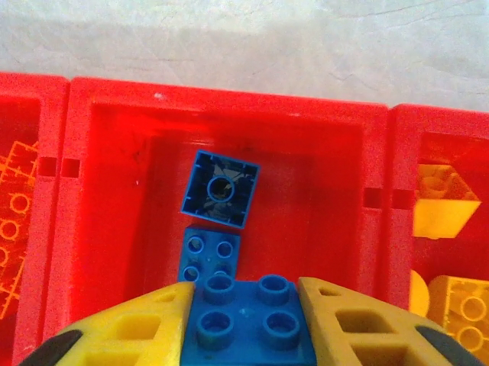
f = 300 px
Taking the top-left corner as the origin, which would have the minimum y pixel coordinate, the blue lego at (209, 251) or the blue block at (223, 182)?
The blue block
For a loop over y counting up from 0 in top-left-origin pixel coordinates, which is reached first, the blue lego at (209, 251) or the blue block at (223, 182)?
The blue block
